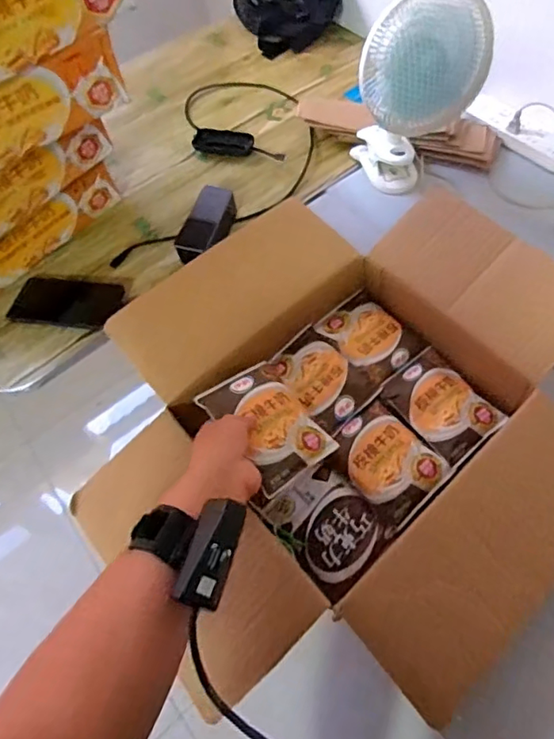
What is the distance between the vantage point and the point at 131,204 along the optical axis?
0.96 meters

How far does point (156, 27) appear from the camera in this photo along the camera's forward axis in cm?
143.9

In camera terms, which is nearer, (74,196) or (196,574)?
(196,574)

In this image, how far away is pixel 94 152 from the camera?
2.776ft

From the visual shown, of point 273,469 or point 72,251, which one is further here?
point 72,251

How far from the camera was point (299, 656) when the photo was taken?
1.26 meters

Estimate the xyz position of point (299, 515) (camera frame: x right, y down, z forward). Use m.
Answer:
(0.029, 0.158, 0.634)

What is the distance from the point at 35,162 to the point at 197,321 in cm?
35.8

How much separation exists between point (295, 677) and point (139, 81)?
130.6cm

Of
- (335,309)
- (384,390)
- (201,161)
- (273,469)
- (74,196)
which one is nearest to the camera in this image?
(273,469)

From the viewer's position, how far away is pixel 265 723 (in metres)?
1.22

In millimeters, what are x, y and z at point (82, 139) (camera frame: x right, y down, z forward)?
(-287, -346, 812)

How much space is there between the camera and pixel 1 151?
708 millimetres

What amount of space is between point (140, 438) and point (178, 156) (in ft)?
1.94

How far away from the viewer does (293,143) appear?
967mm

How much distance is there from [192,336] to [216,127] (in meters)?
0.58

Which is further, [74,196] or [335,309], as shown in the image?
[74,196]

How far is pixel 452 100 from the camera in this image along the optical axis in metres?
0.77

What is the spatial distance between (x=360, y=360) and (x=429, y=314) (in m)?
0.10

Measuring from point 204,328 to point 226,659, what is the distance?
1.076ft

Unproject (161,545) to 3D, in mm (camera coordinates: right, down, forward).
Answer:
(-82, 126, 435)

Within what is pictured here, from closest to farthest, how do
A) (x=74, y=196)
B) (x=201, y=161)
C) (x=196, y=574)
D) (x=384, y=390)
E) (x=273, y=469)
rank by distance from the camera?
(x=196, y=574) < (x=273, y=469) < (x=384, y=390) < (x=74, y=196) < (x=201, y=161)

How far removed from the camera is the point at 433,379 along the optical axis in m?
0.66
